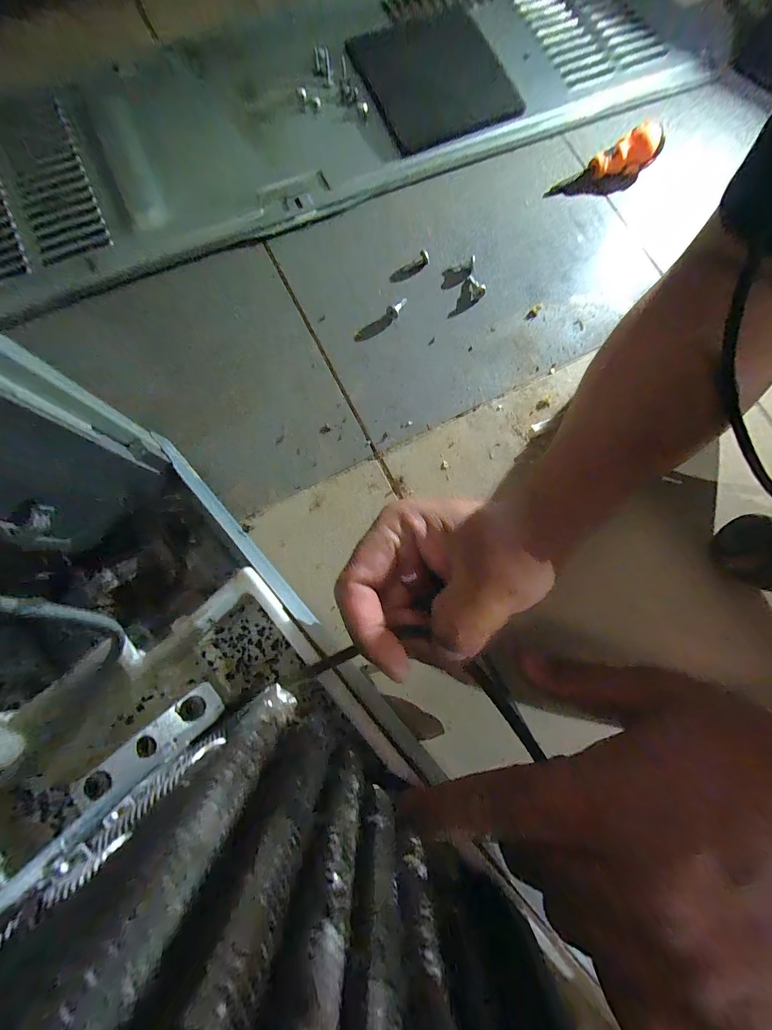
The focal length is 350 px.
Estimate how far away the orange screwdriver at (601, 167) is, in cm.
30.8
